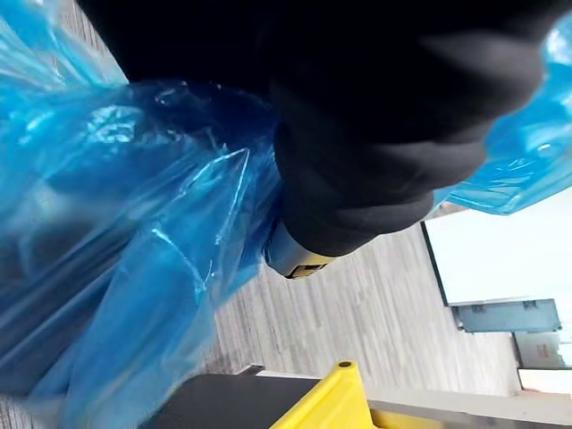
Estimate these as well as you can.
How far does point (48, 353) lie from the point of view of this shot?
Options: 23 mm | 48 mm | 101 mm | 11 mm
101 mm
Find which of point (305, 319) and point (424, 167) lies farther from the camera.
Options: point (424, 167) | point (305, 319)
point (305, 319)
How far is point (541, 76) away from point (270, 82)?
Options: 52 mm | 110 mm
52 mm
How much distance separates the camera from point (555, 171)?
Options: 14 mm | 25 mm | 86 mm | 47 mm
86 mm
